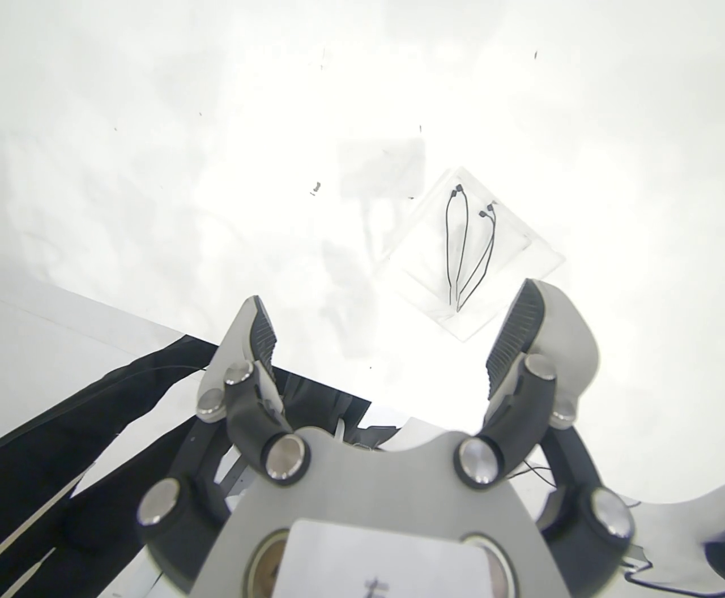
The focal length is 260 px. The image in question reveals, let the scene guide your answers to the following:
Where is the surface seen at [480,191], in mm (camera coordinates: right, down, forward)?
(72, -67, 190)

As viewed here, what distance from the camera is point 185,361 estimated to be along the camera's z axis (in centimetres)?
87.3

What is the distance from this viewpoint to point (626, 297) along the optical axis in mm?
208

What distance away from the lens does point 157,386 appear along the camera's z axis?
787 mm

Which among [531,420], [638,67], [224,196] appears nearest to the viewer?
[531,420]

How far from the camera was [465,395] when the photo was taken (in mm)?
274

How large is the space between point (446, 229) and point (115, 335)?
1.829 metres

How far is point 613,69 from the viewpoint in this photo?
153 millimetres

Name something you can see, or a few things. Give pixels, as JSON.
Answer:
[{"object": "clear square sheet", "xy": [533, 243]}]

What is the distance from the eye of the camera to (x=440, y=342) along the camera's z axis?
250 millimetres

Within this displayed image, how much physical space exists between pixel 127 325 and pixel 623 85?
1.838 meters

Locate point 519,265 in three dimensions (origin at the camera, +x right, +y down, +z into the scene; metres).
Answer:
(0.112, -0.012, 0.208)

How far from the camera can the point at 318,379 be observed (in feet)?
0.961

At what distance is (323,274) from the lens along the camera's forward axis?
23.6 centimetres

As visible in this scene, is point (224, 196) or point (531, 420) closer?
point (531, 420)

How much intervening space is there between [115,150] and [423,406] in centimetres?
37.9

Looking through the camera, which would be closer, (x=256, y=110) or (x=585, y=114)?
(x=585, y=114)

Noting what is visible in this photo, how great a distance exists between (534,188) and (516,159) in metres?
0.026
